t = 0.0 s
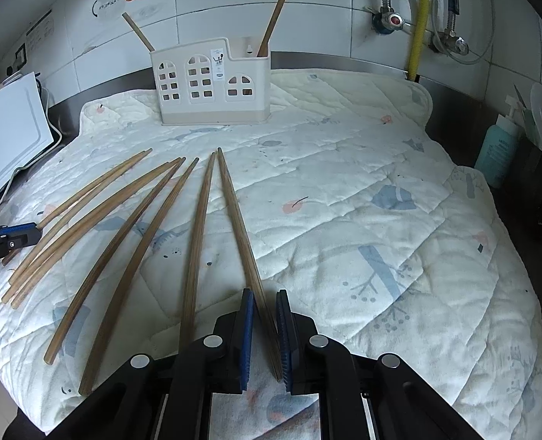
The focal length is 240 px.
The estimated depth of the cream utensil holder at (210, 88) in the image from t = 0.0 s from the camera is three hundred eleven millimetres.
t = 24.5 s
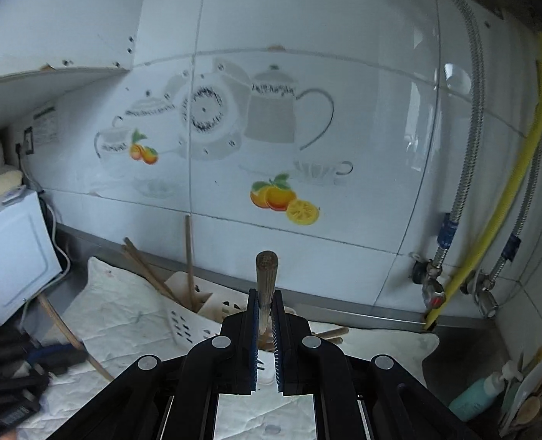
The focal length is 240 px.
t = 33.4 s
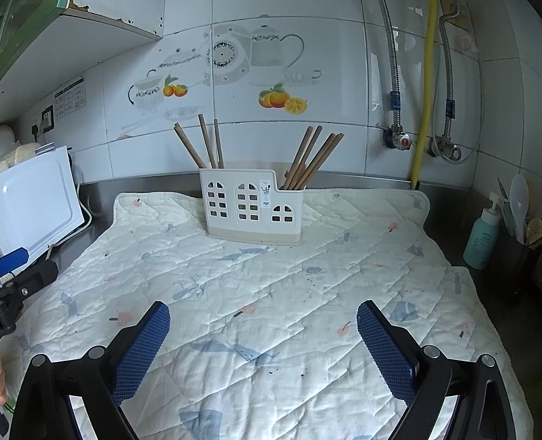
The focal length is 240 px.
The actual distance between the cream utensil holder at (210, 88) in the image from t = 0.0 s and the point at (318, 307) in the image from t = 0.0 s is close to three hundred thirty-four millimetres.
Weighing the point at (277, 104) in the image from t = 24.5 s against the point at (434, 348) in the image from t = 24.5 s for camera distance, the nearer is the point at (277, 104) in the image from t = 24.5 s.
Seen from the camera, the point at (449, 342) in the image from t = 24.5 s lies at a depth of three hundred twenty-nine millimetres.
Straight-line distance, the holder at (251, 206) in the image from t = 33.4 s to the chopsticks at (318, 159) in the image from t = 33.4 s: one hundred forty-seven millimetres.
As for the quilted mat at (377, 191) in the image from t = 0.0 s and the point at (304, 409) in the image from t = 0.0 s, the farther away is the quilted mat at (377, 191) in the image from t = 0.0 s.
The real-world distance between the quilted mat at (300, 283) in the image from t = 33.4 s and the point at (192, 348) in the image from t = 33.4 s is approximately one hundred eighty-one millimetres.
